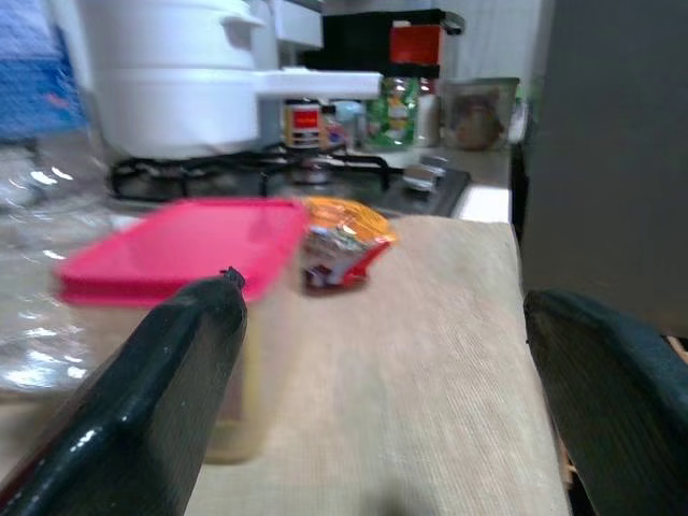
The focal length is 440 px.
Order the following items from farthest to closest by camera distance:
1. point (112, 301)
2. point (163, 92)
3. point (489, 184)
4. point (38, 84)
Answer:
point (489, 184) → point (163, 92) → point (38, 84) → point (112, 301)

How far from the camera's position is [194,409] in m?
0.072

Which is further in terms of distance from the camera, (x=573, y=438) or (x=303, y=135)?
(x=303, y=135)

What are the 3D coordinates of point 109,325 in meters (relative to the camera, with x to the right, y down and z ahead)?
(-0.071, 0.019, 0.130)

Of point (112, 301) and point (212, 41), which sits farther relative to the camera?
point (212, 41)

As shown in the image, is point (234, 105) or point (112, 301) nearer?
point (112, 301)

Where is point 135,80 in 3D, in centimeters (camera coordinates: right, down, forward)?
(-22.6, -19.3, 46.4)

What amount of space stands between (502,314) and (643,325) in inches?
6.63

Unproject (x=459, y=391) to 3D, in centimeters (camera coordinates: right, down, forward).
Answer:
(4.6, 5.4, 17.7)

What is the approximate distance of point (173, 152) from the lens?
0.492 meters

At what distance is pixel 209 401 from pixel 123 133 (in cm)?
49.8

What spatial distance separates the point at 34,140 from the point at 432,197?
353mm

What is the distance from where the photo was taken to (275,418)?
0.165 m

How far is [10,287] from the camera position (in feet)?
0.534

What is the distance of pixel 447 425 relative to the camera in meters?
0.161

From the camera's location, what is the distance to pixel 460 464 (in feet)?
0.472

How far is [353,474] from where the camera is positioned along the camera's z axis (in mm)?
141

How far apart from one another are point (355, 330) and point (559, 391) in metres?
0.143

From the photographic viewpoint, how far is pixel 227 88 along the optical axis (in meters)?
0.505

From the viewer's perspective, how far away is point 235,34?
1.631 feet

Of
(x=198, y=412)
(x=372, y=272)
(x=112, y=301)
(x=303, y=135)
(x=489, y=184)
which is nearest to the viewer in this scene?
(x=198, y=412)

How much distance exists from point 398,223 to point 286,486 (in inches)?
9.91

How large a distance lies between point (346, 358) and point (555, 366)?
0.122m
